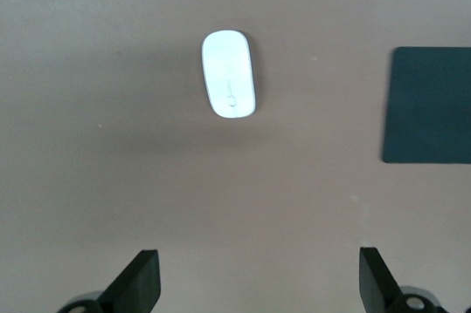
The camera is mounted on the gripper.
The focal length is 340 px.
Operator: Based on the hand-eye camera, up or down to aim at the mouse located at (225, 52)?
Robot: up
Operator: Before grasping the mouse located at (225, 52), should you move the gripper right?
Robot: no
Operator: i need the depth for the mouse located at (225, 52)
Robot: roughly 41.9cm
